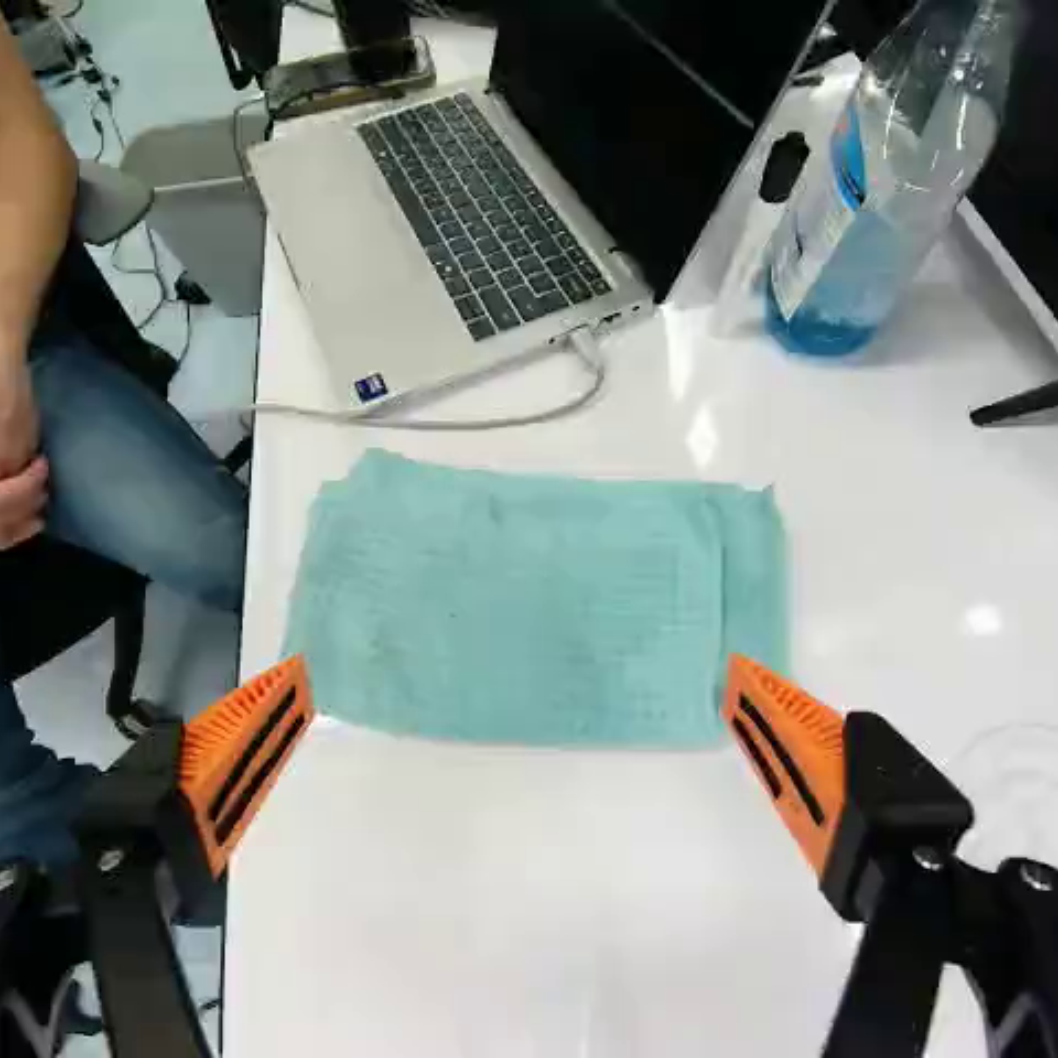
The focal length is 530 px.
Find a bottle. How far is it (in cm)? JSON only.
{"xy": [832, 274], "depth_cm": 28.8}
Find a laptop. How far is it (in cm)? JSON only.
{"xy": [344, 289], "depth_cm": 36.5}
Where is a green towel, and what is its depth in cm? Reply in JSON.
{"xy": [521, 607], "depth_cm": 26.1}
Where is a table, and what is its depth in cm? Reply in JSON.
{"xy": [448, 884], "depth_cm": 22.6}
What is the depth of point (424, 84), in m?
0.48
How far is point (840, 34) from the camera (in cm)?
42.4
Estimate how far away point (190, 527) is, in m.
0.51
